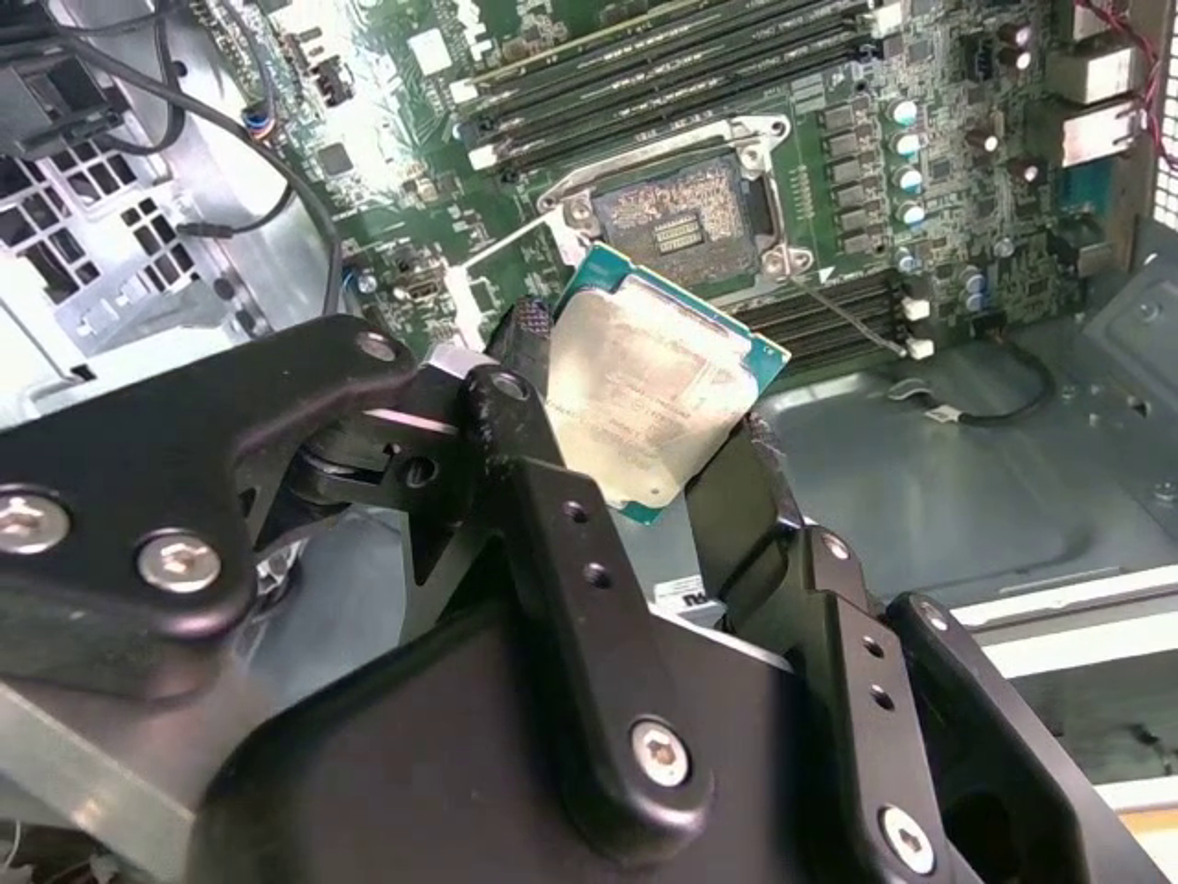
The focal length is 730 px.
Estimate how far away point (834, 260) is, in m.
0.308
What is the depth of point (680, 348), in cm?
13.8
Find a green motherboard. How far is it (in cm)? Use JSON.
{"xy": [853, 151], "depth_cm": 28.1}
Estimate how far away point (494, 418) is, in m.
0.104
